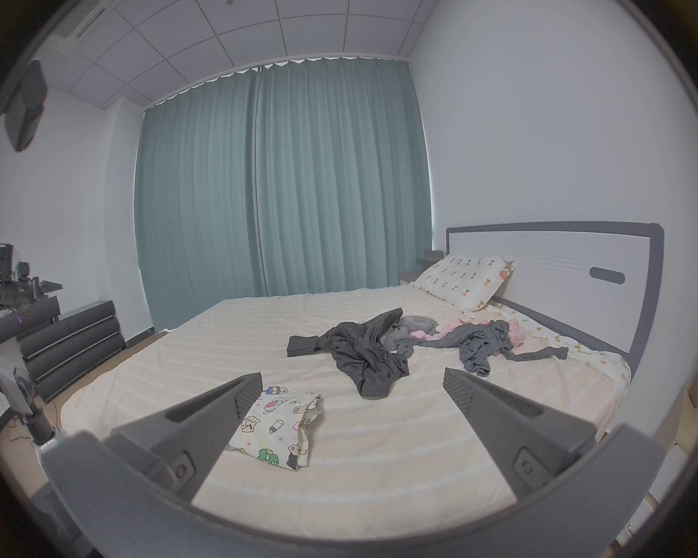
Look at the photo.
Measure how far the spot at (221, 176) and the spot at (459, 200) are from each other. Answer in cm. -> 216.1
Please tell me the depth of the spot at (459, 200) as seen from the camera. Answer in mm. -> 1312
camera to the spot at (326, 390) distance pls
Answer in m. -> 0.492
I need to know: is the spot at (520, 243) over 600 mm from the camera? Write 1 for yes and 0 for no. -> 1
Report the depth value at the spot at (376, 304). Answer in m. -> 1.161
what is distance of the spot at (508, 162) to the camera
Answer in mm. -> 763
